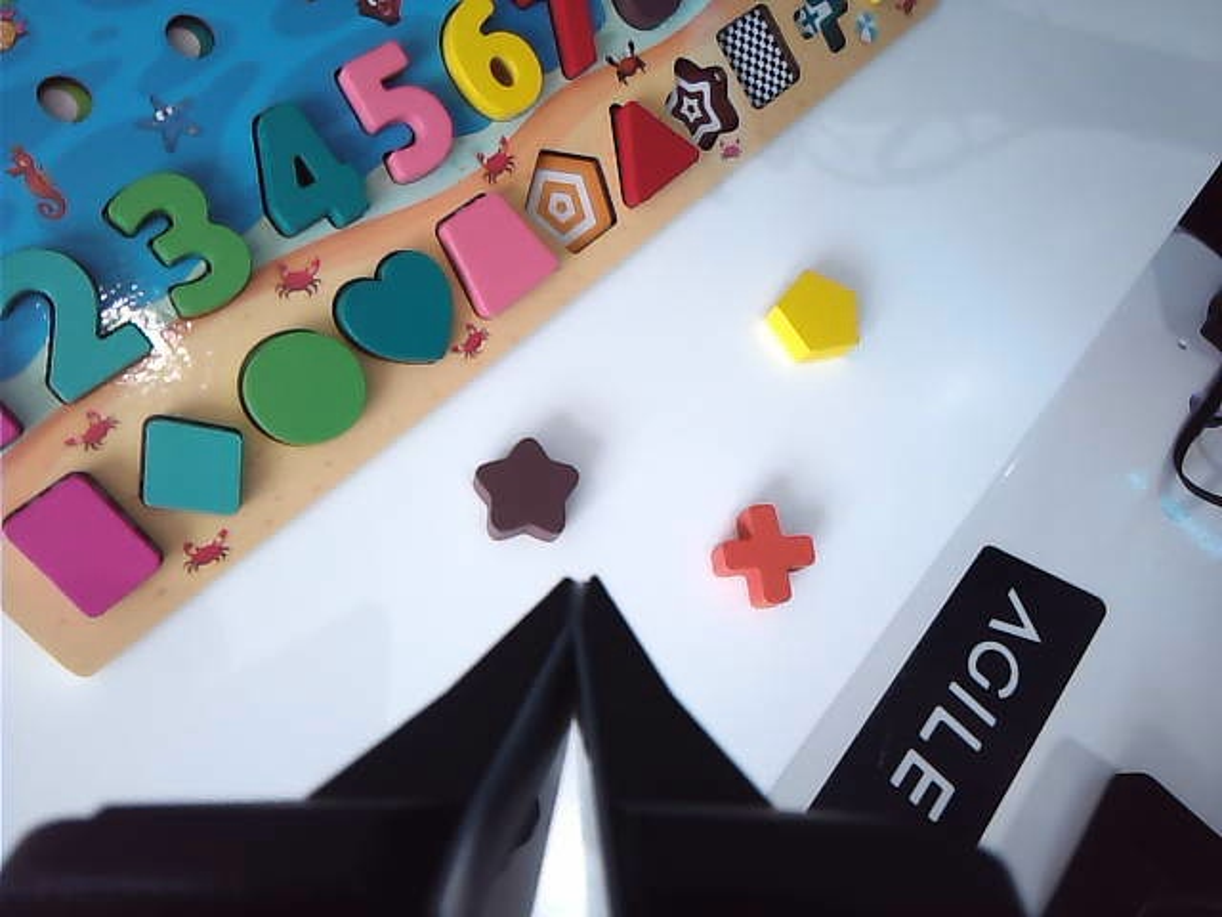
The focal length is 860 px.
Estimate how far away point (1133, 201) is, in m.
0.41
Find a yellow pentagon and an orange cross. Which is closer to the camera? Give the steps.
Yellow pentagon: at (812, 319), depth ≈ 32.8 cm
Orange cross: at (760, 554), depth ≈ 29.1 cm
Compare the depths: 29.1 < 32.8
Closer to the camera: orange cross
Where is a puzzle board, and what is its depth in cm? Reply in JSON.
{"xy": [142, 516], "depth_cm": 24.0}
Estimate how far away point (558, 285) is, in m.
0.31
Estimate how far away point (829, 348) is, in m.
0.33
